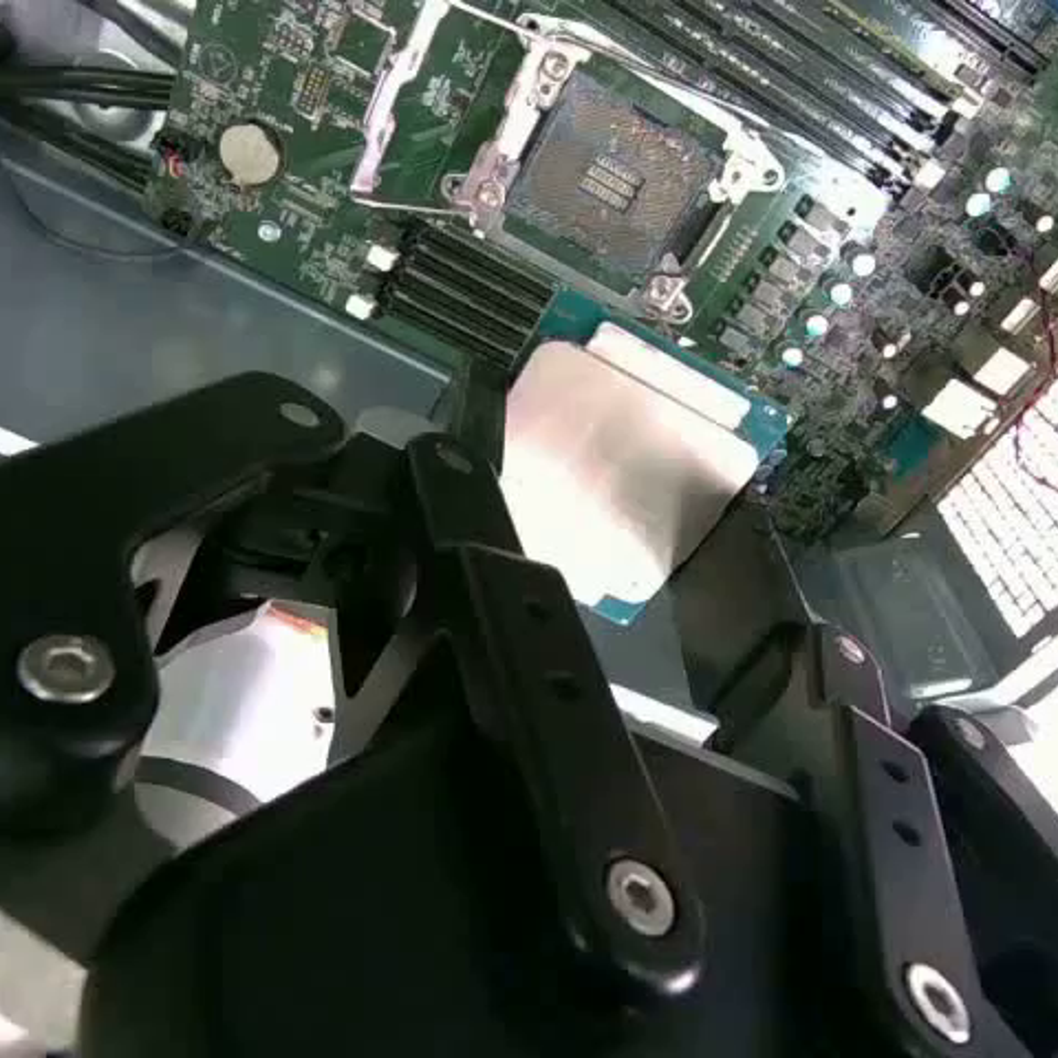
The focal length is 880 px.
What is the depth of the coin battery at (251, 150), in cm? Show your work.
Real size ≈ 2.0 cm
Endpoints: (251, 124), (251, 186)
Size in the image = 186 − 124 = 62 px
Distance = focal length × real size ÷ size in the image = 880 × 2.0 ÷ 62 = 28.4 cm
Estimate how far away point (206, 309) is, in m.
0.291
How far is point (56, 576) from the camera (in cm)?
7.0
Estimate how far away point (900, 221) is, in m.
0.305
